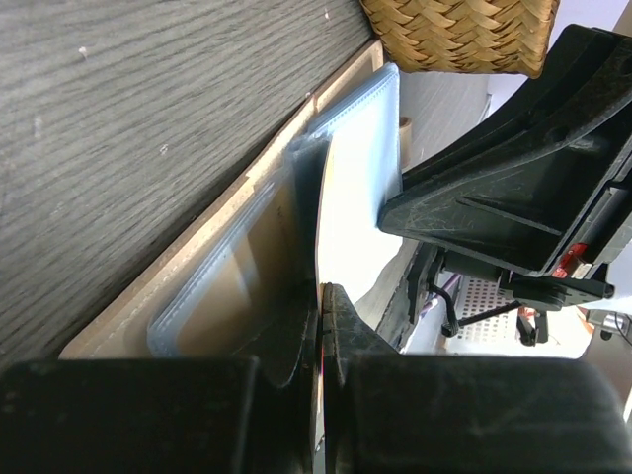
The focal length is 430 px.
| farther of the spot at (x=284, y=175) and the spot at (x=116, y=117) | The spot at (x=284, y=175) |
| the spot at (x=536, y=159) camera distance | 17.5 centimetres |
| the spot at (x=600, y=179) range from camera | 16.7 centimetres |
| depth to the spot at (x=613, y=189) | 17.2 centimetres |
| the spot at (x=335, y=50) z-depth | 14.6 centimetres |
| depth to the spot at (x=166, y=43) | 8.2 centimetres |
